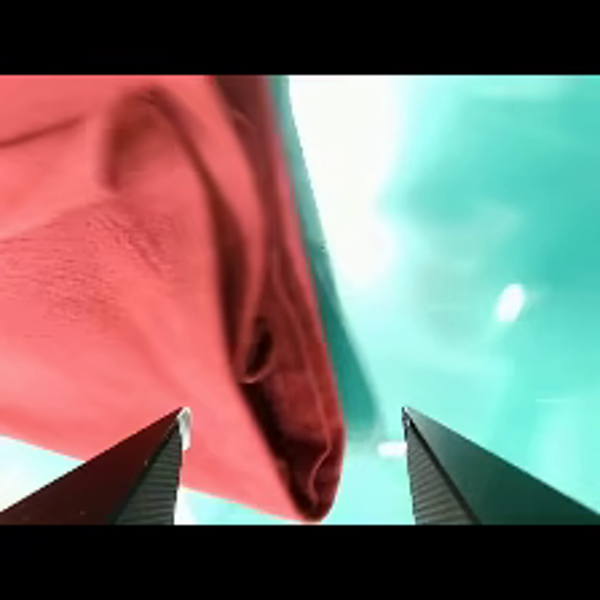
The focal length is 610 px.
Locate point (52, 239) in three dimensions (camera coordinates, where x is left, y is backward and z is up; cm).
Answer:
(8.2, -24.1, 3.7)

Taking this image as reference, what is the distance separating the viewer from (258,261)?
0.690ft

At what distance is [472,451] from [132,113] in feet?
0.468

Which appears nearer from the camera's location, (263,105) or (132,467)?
(132,467)

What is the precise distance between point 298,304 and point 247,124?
0.208 ft

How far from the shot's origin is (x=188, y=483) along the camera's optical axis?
310mm

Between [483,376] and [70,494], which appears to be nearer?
[70,494]

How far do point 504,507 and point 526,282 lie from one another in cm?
9.4

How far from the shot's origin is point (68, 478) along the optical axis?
0.393 ft

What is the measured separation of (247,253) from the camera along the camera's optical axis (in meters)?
0.210

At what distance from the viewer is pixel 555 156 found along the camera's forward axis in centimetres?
16.5

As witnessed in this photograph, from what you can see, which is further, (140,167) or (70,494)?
(140,167)

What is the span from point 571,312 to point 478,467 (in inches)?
3.22

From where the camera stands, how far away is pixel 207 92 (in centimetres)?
18.2

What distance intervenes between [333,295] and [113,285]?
87mm

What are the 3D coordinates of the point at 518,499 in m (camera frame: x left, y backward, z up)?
(-0.049, -0.117, -0.032)

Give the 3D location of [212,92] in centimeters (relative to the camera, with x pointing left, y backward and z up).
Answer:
(1.4, -18.2, 7.1)

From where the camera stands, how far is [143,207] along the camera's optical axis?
0.216 metres

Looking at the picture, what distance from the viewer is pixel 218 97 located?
18.2 centimetres

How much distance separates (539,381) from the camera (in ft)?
0.676
